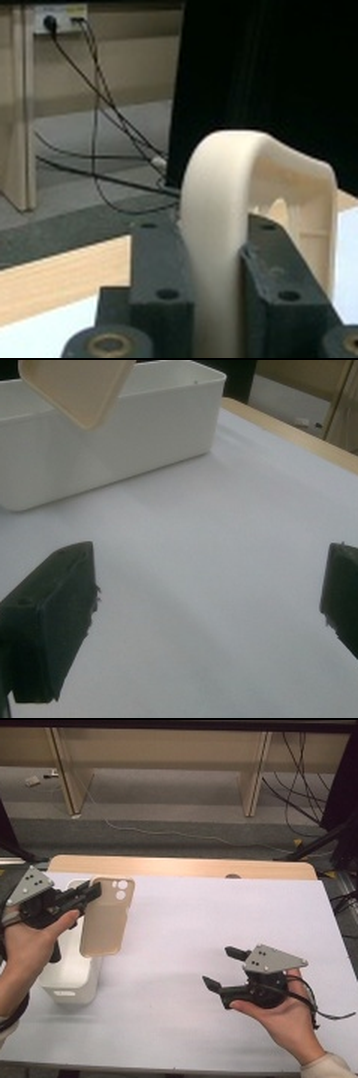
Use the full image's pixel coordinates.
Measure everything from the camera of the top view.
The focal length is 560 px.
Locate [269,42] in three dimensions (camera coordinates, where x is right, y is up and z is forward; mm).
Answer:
(226, 341, 1432)

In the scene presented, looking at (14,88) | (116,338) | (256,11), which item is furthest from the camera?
(14,88)

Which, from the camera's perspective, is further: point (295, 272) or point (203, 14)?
point (203, 14)

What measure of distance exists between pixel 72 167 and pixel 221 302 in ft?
6.85

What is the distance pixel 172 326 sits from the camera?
0.08 metres

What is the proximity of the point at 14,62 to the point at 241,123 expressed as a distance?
0.66m

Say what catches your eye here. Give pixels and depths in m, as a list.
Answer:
- case (226, 297): 0.093 m

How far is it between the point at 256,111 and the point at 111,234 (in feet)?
1.96

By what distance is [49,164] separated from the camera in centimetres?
213.3

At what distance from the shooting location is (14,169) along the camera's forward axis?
5.809ft

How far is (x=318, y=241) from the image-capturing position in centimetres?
18.6

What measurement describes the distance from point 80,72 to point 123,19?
213 millimetres

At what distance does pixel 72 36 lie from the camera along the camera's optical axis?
5.339 ft

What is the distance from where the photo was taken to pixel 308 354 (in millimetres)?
77

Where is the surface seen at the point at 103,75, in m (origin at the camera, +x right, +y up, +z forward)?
(-0.237, 0.320, 1.749)

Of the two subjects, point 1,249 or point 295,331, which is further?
point 1,249

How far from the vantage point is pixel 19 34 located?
1.53 m

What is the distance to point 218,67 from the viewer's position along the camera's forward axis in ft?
4.91
